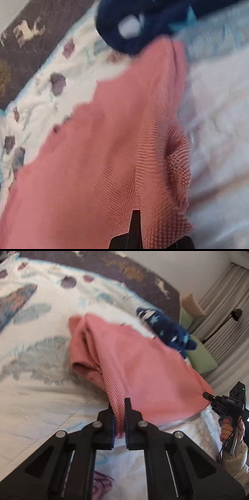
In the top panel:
Find the distance between the surface at (3, 52) and the camera. I need it in metres.
Answer:
Maybe 1.220 meters.
Checking: how far is the navy star-print garment seen at (172, 6) from my camera right now? I need it in metres.
Answer:
Estimated at 0.253 meters.
Estimate how far from the lens the surface at (37, 248) is. I need it in metres.
Answer:
0.215 meters or so.
Distance from camera to the surface at (6, 86) minus distance to the surface at (42, 247): what is it? I need it in metres.
Answer:
It's 1.043 meters farther away.
Distance of the surface at (224, 236) from camera < 0.22 meters?
Answer:
Yes.
